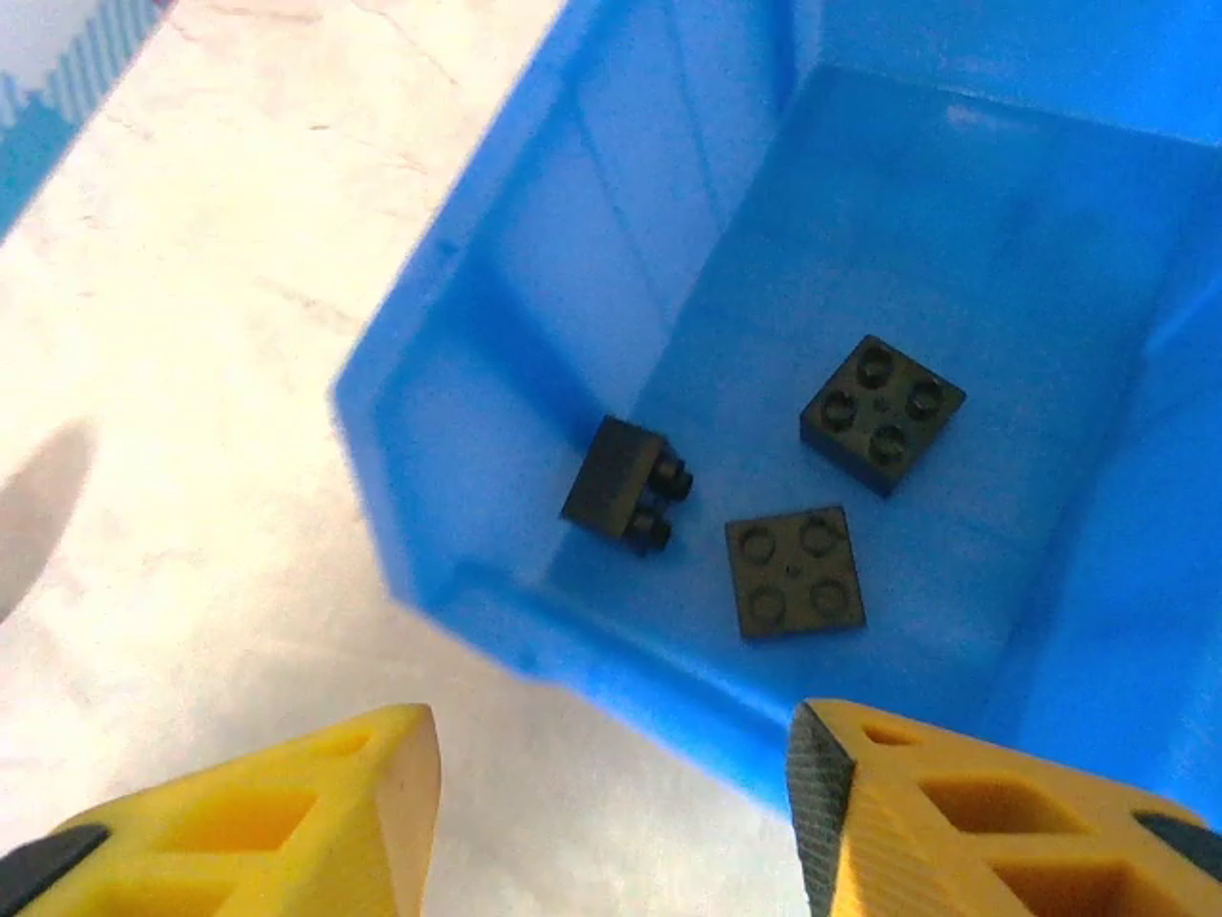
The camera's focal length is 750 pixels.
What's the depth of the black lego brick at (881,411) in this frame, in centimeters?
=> Close to 20.4 cm.
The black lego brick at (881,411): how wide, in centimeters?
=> It's about 3.2 cm across.
